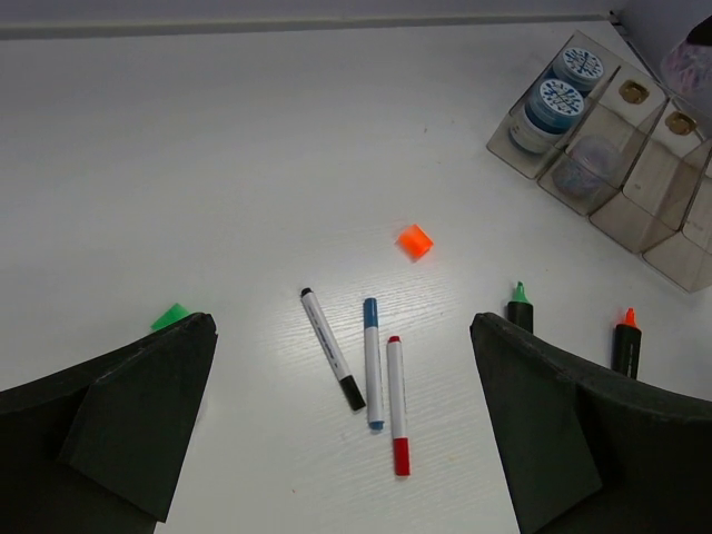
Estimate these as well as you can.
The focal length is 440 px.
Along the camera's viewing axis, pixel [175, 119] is 48 centimeters out.
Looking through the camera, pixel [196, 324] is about 14 centimeters away.
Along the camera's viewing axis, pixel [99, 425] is 9 centimeters out.
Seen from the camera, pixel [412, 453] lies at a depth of 38 centimeters.
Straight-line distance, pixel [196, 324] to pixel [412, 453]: 30 centimeters.
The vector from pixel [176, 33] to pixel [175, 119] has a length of 15 centimeters.
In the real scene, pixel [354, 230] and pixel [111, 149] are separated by 26 centimeters, point to point.
